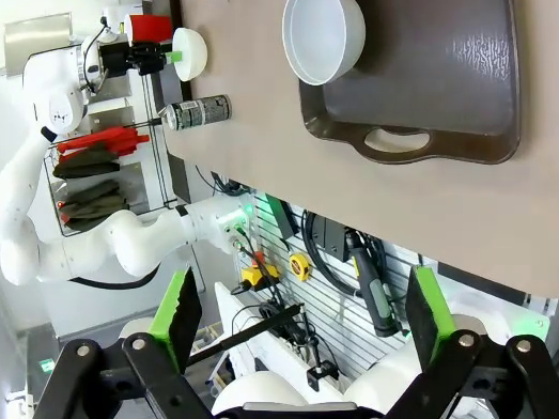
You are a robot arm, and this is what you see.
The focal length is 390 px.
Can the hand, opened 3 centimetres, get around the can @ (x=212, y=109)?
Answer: nope
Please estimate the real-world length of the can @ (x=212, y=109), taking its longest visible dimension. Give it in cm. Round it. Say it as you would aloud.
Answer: twelve centimetres
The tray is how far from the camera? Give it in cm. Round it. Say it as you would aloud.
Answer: thirty-four centimetres
